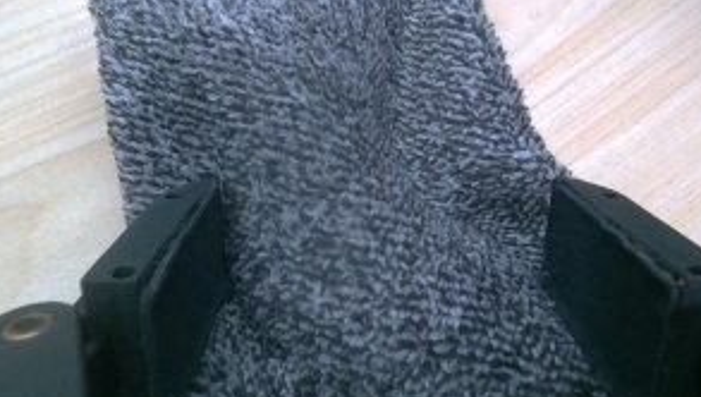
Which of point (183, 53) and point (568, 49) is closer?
point (183, 53)

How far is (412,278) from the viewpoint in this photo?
0.292 feet

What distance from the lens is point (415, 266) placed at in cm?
9.1

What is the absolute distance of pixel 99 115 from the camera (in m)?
0.13

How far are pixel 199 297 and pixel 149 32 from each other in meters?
0.05

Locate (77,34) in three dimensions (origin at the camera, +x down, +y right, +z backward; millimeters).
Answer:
(-46, -77, -142)

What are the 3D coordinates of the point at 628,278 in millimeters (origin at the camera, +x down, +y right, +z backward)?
(11, 39, -75)

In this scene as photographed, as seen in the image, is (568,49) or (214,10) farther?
(568,49)

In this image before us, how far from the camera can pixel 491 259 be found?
96mm

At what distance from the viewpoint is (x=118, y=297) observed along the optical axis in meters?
0.06

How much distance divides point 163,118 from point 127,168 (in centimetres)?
1.2

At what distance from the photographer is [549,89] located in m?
0.15

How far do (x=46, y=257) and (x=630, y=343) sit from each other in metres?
0.12

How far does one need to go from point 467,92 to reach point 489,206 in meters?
0.03

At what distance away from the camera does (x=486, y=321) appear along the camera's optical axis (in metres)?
0.09

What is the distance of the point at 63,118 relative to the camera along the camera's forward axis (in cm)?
13.0

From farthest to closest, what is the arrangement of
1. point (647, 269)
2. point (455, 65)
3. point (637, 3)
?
point (637, 3), point (455, 65), point (647, 269)

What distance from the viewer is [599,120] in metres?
0.14

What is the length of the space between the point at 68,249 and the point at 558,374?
104mm

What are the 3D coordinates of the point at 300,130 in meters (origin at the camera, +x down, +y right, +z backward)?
(-0.013, -0.009, -0.097)

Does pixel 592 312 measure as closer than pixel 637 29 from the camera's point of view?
Yes

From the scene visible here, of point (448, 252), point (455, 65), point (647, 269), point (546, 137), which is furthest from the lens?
point (546, 137)

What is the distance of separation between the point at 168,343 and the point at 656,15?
169 millimetres
